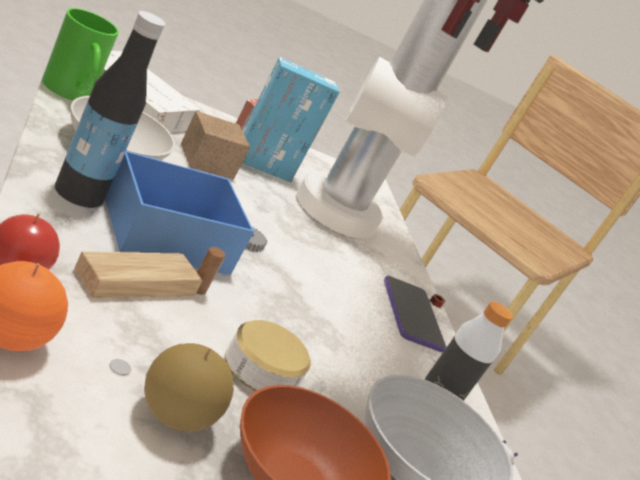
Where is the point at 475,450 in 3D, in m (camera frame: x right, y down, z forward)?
(0.166, 0.225, 0.907)

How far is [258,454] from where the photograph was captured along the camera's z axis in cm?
76.7

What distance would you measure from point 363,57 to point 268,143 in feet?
13.053

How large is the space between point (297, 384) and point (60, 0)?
296.5 cm

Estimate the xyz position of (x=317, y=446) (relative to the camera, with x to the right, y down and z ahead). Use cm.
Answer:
(-0.2, 19.7, 80.7)

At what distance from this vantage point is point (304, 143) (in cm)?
130.6

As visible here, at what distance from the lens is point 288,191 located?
1306mm

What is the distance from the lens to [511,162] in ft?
15.549

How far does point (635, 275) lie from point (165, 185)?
3.477 metres

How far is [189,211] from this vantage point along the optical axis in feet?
3.548

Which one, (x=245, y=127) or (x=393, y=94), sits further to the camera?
(x=245, y=127)

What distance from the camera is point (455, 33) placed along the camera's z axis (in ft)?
2.863

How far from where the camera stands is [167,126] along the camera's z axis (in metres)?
1.256

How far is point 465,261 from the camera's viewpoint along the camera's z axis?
10.376 ft

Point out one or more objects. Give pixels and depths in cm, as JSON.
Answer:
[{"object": "cylinder", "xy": [209, 268], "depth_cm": 93.1}, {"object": "can", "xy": [267, 355], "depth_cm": 84.8}]

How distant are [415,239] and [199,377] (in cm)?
243.6

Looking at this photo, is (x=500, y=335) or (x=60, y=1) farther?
(x=60, y=1)

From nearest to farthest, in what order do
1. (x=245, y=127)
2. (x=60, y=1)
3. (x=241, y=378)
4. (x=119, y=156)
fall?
(x=241, y=378) → (x=119, y=156) → (x=245, y=127) → (x=60, y=1)
